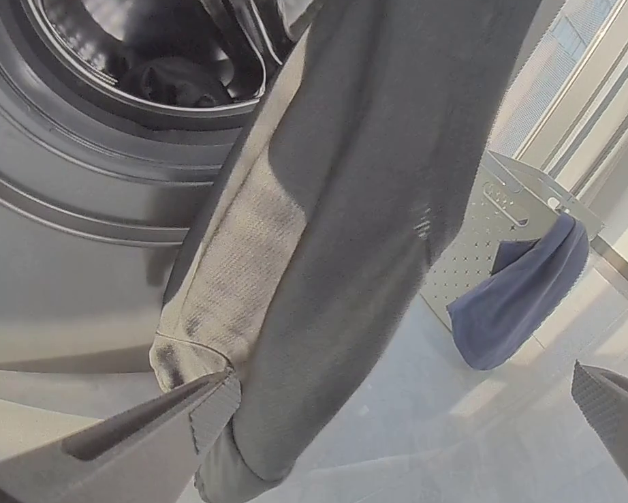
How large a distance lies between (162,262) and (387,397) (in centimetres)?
41.0

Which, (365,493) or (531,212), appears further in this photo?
(531,212)

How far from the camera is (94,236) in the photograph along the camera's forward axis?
0.268 meters

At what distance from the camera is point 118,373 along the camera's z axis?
0.418m

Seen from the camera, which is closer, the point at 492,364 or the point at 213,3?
the point at 213,3

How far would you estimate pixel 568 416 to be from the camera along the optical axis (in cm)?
63.7

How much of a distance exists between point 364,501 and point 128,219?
42.0 cm

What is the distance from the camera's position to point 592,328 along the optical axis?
1.020 m

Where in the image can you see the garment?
(388,81)

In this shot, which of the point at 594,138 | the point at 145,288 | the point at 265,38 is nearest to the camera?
the point at 145,288

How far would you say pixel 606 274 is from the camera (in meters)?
1.781

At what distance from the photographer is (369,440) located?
19.04 inches

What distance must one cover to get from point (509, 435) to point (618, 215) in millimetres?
2005

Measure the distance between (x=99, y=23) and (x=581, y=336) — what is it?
1.411 meters

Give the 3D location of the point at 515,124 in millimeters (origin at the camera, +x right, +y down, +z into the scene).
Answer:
(1046, -661, 1575)

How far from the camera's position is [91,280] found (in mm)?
301

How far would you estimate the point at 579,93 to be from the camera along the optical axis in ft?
4.671

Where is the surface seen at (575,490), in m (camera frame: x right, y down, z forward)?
(0.451, 0.476, 0.485)
